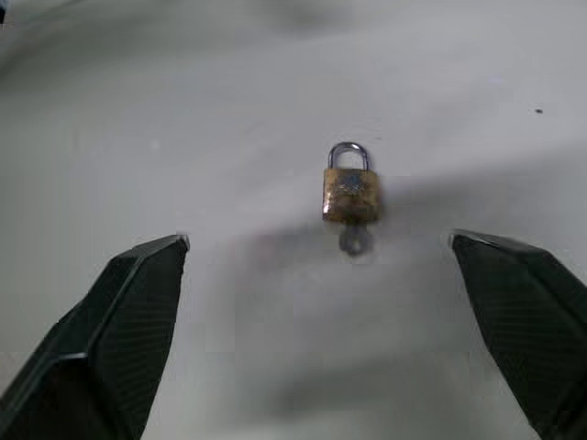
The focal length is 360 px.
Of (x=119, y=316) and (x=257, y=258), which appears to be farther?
(x=257, y=258)

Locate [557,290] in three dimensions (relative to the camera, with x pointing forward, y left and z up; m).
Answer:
(0.064, -0.048, -0.013)

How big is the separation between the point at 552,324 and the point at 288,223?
10.7 cm

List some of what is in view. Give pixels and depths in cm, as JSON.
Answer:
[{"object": "small key", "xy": [353, 241], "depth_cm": 15.2}, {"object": "padlock", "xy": [349, 192], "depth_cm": 15.2}]

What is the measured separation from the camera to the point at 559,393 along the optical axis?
62mm

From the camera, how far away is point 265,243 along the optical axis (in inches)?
6.03

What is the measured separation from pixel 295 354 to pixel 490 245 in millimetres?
78

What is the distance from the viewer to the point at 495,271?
8.0 cm

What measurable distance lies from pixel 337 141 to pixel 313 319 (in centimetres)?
8.7

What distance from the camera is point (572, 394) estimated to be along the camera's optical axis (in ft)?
0.198

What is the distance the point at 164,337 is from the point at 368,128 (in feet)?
0.456

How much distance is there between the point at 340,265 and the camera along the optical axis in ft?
0.484

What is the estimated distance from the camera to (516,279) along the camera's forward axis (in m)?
0.072

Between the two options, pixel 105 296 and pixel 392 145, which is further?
pixel 392 145

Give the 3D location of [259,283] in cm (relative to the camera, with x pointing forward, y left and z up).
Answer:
(14.4, 1.2, -2.6)

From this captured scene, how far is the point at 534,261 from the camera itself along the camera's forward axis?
71 mm

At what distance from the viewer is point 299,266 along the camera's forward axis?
0.486ft

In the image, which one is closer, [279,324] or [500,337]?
[500,337]
